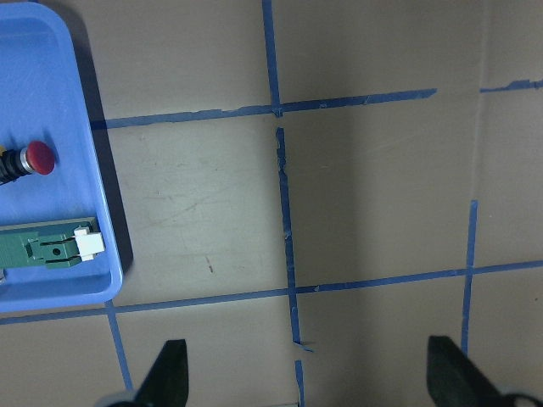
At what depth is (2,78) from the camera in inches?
16.59

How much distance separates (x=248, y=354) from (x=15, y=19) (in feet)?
1.56

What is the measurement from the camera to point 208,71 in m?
0.43

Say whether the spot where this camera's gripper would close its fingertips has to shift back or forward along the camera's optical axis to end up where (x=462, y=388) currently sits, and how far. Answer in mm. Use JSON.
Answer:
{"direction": "back", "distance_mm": 43}

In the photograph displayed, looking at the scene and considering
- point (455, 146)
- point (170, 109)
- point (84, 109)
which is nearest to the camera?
point (84, 109)

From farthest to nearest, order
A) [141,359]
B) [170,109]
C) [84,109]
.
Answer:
1. [141,359]
2. [170,109]
3. [84,109]

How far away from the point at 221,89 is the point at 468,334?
18.75 inches

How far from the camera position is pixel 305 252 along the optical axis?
0.51m

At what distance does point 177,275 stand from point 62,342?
0.19m

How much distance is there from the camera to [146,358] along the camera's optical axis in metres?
0.54

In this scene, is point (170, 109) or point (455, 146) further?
point (455, 146)

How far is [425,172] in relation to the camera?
1.579ft

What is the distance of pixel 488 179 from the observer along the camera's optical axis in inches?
19.25

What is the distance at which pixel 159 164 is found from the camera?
0.46 meters

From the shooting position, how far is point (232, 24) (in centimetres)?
41.8

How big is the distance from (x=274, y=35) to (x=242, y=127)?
10.5cm

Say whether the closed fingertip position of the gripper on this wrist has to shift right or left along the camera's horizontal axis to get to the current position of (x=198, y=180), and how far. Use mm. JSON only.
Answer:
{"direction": "left", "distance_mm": 102}

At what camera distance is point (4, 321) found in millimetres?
512

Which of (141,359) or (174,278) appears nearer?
(174,278)

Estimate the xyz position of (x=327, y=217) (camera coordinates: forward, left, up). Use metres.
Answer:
(0.493, -0.068, -0.016)

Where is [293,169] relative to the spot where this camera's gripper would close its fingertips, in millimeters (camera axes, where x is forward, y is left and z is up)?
(311, -12, 100)

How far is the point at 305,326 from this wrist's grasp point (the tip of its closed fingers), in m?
0.40

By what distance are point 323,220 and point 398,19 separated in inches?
9.48

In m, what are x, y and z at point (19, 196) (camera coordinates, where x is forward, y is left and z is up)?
(0.462, 0.299, 0.010)

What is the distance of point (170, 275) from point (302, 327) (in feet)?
0.63

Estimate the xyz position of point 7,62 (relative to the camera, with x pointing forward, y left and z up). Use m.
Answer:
(0.417, 0.284, 0.152)

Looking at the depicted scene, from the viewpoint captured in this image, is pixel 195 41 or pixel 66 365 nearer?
pixel 195 41
